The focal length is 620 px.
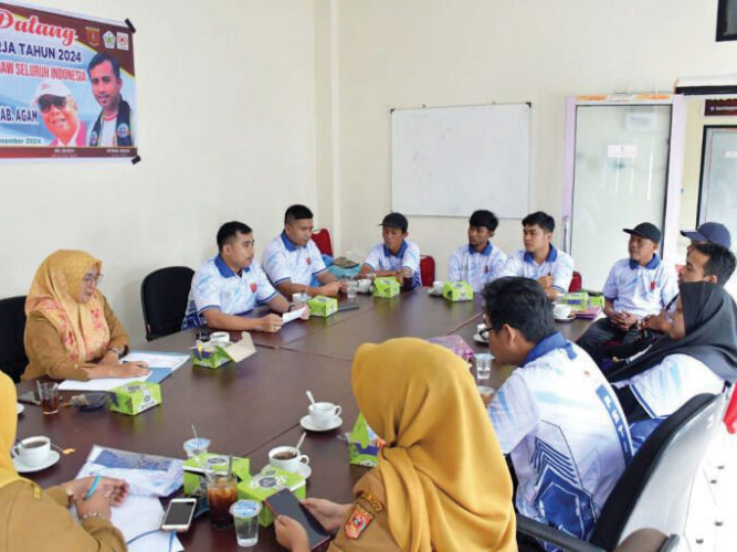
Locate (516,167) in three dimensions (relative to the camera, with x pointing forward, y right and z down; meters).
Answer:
(5.27, 1.27, -0.93)

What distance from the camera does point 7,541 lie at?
1.09 metres

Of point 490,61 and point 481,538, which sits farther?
point 490,61

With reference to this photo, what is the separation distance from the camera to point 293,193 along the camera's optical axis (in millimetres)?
5766

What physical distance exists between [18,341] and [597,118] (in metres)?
4.31

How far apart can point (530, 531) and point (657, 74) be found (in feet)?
13.9

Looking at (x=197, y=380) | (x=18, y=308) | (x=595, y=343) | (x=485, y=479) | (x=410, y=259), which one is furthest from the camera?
(x=410, y=259)

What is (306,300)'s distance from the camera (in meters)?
3.50

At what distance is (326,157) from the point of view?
5974 mm

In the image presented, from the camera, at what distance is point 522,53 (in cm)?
511

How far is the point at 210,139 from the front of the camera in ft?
15.8

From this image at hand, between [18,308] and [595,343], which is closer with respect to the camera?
[18,308]

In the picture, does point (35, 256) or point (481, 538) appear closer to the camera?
point (481, 538)

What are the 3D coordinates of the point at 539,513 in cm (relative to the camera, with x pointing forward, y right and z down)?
(167, 47, 65)

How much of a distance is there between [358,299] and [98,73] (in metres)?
2.18

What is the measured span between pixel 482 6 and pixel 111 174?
10.9ft

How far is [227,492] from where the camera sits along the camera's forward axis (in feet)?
4.73

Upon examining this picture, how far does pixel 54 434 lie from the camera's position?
6.26 feet

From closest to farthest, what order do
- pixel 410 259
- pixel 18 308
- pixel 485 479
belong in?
pixel 485 479, pixel 18 308, pixel 410 259

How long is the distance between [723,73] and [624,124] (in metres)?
0.73

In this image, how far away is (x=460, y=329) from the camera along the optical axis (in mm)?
3130

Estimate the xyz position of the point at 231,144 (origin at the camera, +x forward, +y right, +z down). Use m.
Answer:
(5.03, -1.11, -1.07)

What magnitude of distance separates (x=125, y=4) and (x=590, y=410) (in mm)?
3903
